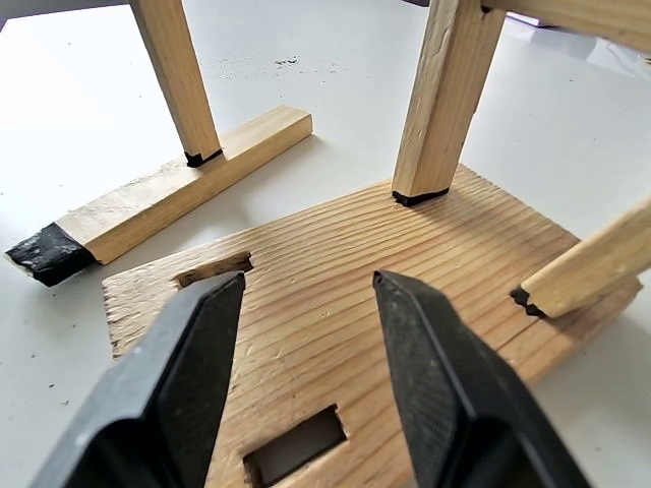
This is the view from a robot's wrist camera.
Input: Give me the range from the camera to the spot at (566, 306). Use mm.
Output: 124 mm
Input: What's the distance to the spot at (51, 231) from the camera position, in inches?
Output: 7.0 in
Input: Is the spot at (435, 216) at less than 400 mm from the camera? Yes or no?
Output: yes
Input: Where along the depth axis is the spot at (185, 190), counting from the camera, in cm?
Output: 20.7 cm
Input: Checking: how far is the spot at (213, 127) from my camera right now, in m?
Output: 0.217 m
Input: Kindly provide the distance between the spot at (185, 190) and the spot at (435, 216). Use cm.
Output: 16.1 cm
